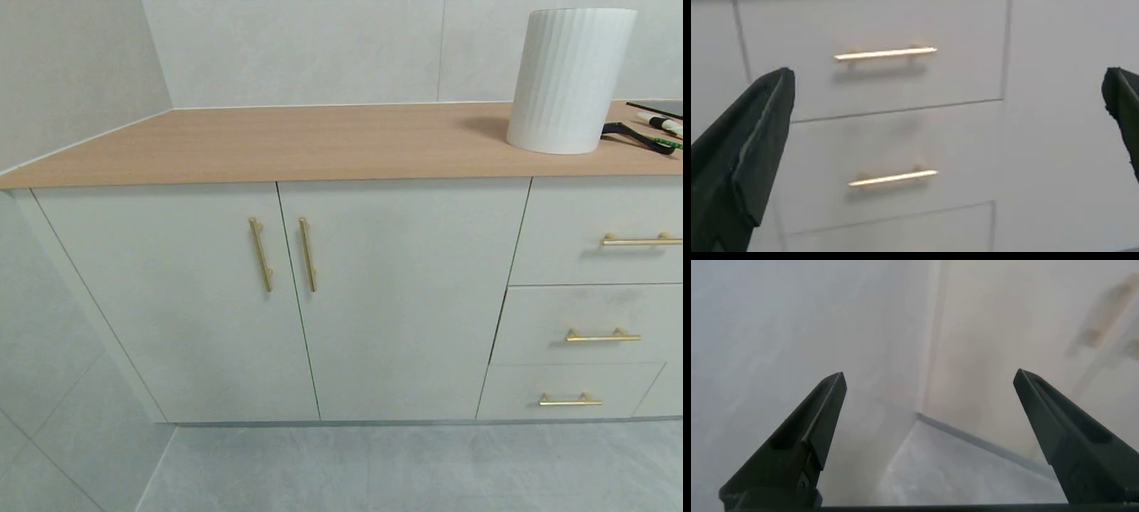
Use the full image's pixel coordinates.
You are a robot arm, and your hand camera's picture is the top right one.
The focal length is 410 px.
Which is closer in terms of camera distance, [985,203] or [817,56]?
[817,56]

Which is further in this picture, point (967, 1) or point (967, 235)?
point (967, 235)

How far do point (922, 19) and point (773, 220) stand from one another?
17.08 inches

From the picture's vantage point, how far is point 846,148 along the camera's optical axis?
0.696m

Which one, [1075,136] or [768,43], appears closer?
[768,43]

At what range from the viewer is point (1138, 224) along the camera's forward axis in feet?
3.349

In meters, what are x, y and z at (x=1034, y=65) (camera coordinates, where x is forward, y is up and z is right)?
(0.704, 0.106, 0.208)

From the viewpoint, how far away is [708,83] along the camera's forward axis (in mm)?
587

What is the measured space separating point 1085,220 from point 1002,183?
10.64 inches

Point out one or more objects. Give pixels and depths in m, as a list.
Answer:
- drawers [923, 22]: 0.613 m

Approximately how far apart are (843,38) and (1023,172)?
0.453m

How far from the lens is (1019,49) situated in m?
0.680

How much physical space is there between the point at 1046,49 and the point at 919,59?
8.88 inches

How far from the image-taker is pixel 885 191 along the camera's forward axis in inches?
30.09

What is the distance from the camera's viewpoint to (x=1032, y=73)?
0.711m

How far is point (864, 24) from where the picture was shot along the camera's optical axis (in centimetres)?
59.4

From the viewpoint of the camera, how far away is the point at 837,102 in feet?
2.128

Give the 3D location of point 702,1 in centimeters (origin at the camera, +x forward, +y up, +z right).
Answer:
(52.7, 16.3, -27.8)
